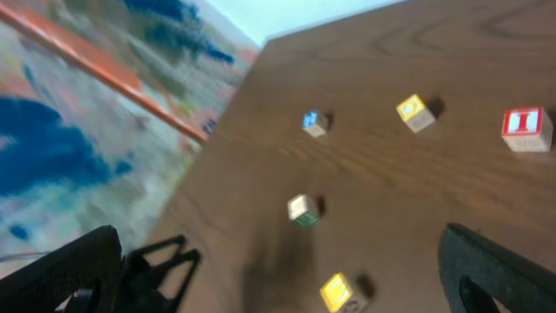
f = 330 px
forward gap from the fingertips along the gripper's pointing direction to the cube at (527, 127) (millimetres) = 197
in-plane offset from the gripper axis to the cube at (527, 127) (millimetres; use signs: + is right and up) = (226, -48)
